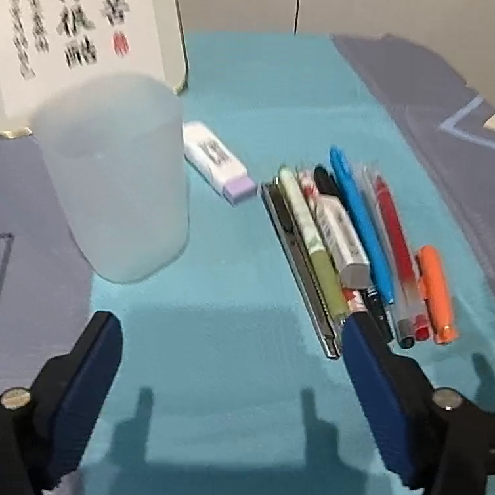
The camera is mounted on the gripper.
The scene depth at the orange pen located at (438, 301) is 21cm.
The camera sees the frosted cup at a depth of 21cm.
To fit around the frosted cup, the fingers should spread 7cm.
